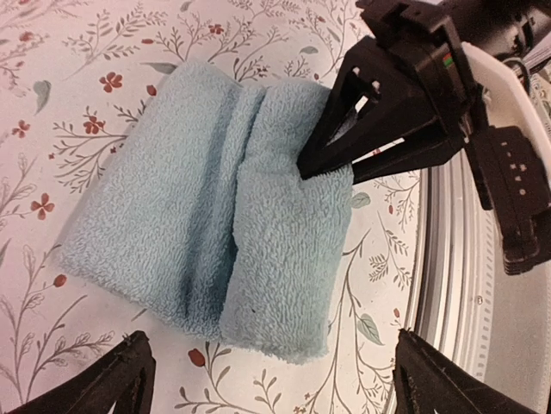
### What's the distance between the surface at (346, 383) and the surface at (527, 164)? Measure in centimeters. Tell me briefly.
17.4 centimeters or so.

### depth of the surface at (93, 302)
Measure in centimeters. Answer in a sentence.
I'd estimate 12.7 centimeters.

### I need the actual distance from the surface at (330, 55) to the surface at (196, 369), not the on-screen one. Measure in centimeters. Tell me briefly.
Looks like 29.5 centimeters.

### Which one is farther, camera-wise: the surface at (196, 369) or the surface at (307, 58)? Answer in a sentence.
The surface at (307, 58) is more distant.

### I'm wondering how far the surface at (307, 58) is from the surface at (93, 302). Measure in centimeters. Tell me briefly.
Estimated: 26.1 centimeters.

